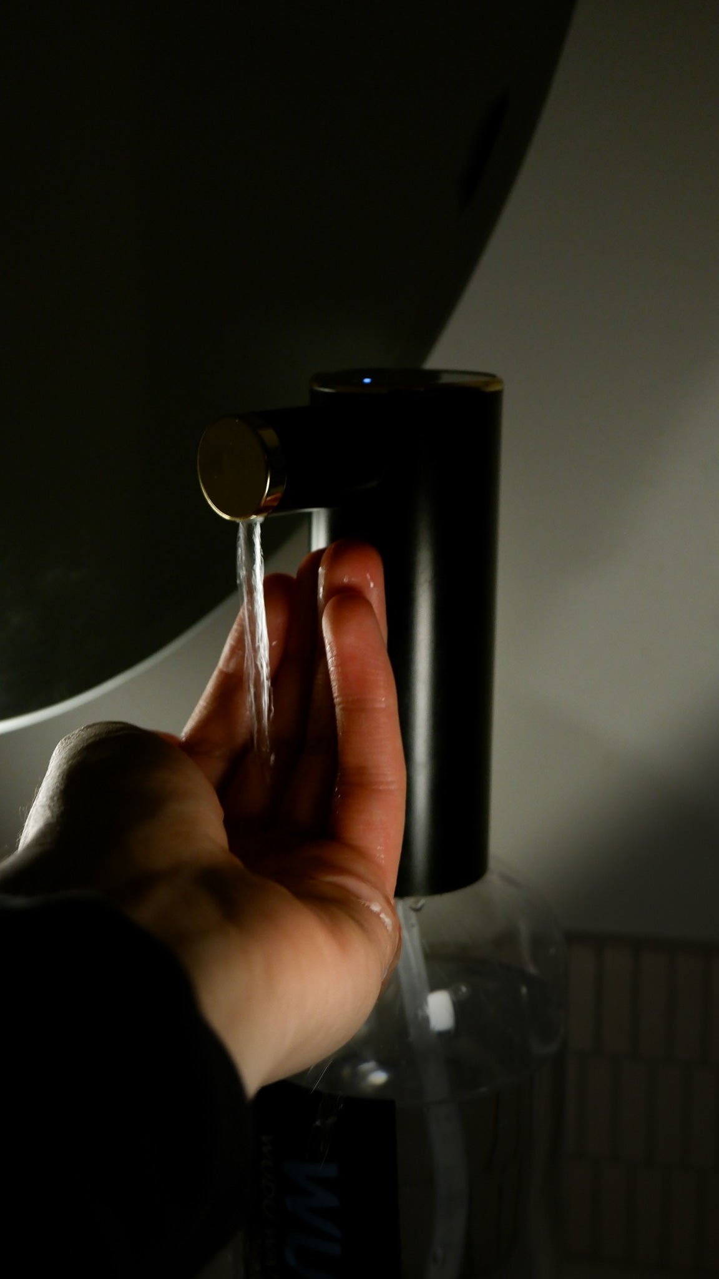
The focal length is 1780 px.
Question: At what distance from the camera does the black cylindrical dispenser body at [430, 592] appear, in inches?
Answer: It's 17.1 in away.

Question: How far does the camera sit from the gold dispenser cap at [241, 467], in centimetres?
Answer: Close to 38.2 cm.

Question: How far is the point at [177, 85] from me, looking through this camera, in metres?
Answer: Somewhere near 0.473 m.

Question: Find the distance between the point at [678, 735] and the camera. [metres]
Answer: The depth is 0.526 m.

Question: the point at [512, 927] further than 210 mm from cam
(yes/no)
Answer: yes

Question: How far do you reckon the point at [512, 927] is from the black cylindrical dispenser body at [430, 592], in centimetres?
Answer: Around 10.6 cm, point to point.

